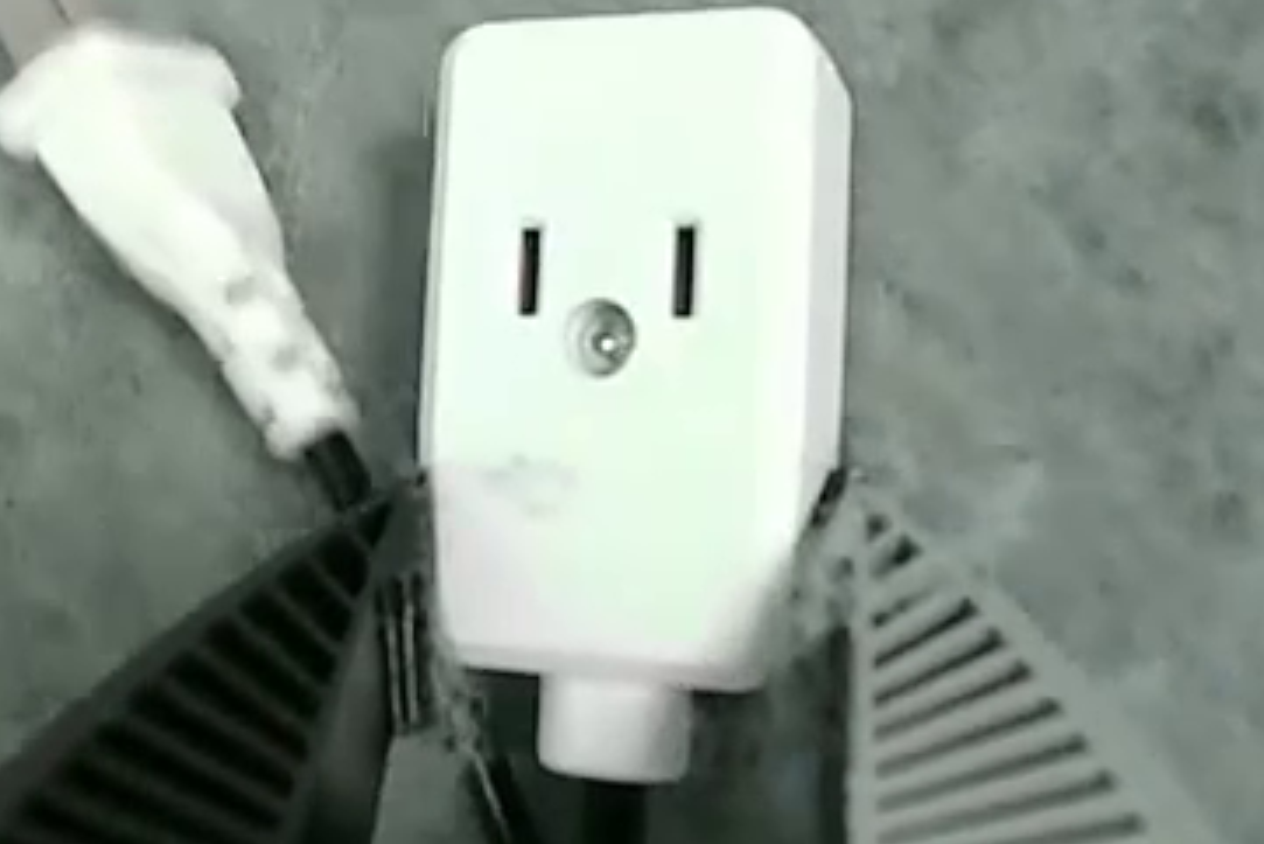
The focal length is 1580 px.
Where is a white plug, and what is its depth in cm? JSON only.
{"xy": [646, 173], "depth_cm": 12.6}
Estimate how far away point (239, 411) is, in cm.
15.1
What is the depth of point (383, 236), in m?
0.147
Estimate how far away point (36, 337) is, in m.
0.160
